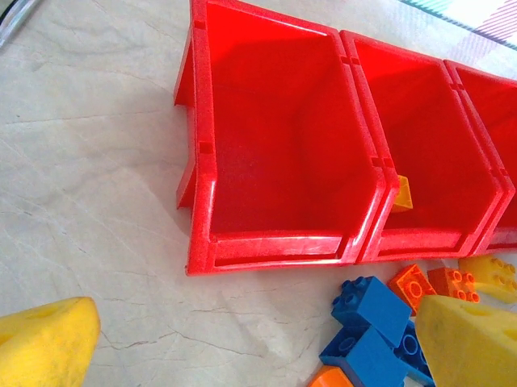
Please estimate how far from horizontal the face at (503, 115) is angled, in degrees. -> about 85°
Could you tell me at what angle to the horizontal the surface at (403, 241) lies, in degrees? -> about 58°
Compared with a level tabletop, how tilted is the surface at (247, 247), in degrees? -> about 54°
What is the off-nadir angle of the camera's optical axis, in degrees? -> about 33°
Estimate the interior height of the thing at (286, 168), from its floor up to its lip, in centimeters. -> about 7.8 cm
